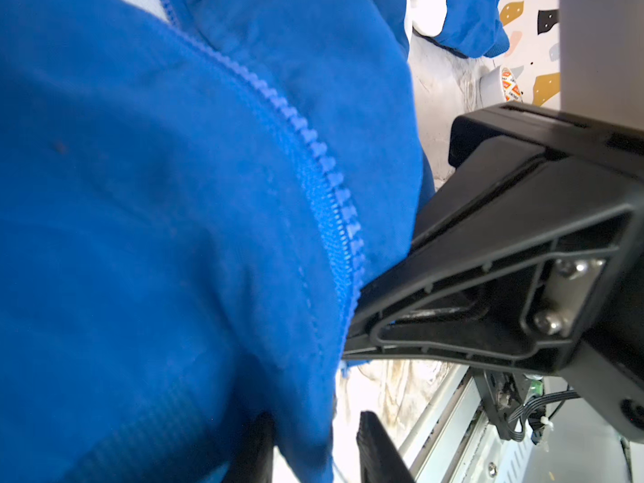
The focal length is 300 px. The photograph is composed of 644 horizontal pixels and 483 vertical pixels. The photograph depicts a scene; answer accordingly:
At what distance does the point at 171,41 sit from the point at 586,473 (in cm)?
59.6

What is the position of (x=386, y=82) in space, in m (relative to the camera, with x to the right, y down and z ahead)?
(0.017, -0.039, 0.083)

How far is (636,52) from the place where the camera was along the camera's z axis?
0.247ft

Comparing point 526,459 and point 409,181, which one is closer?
point 409,181

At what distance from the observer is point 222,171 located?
0.07m

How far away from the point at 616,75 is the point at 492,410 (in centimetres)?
24.2

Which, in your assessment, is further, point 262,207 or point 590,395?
point 590,395

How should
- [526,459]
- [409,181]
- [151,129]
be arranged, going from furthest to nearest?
1. [526,459]
2. [409,181]
3. [151,129]

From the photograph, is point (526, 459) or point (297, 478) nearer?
point (297, 478)

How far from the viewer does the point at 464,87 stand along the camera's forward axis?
367 mm

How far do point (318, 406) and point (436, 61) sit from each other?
0.35 metres

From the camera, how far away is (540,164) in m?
0.09

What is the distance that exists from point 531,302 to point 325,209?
0.238 feet

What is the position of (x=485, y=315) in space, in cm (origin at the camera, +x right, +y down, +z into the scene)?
(5.7, 2.4, 10.5)

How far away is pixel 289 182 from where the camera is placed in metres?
0.07

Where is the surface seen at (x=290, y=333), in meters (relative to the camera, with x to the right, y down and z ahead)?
(-0.008, 0.021, 0.072)

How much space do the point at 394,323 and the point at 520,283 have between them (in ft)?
0.13

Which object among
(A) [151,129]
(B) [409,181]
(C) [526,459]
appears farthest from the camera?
(C) [526,459]

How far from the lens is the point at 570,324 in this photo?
0.290 ft

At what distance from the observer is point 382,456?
0.07 metres

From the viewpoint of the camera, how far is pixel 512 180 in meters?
0.09

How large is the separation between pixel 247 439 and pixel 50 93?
0.08 metres

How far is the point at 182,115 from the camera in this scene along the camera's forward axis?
0.06 metres
